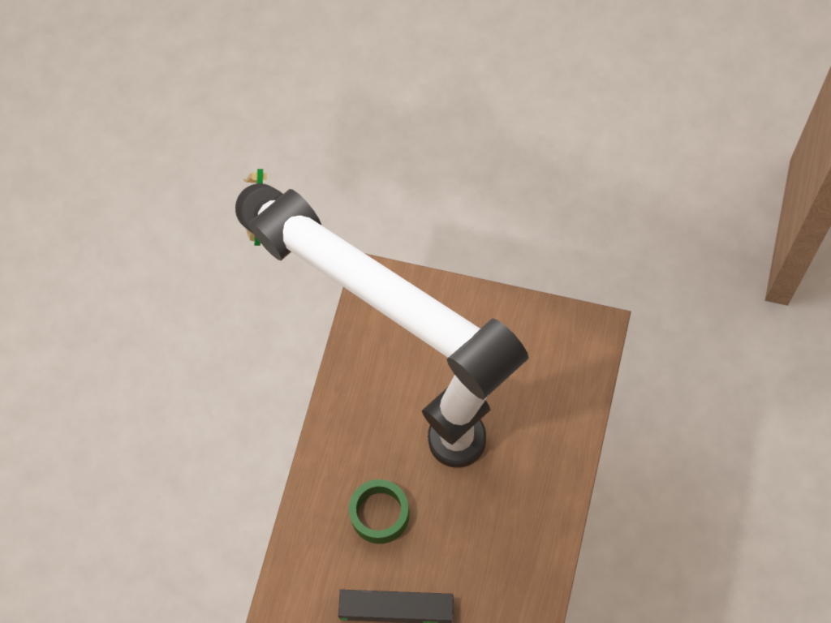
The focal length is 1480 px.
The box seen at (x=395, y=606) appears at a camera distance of 8.0 ft.
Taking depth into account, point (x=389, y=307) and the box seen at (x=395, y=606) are 1.9 ft apart.
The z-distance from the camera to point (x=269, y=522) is 10.8 ft.
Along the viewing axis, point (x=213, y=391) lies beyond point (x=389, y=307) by 4.2 ft.
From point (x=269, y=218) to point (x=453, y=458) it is 1.8 ft.
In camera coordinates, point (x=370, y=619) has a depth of 8.0 ft.
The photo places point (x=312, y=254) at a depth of 7.3 ft.
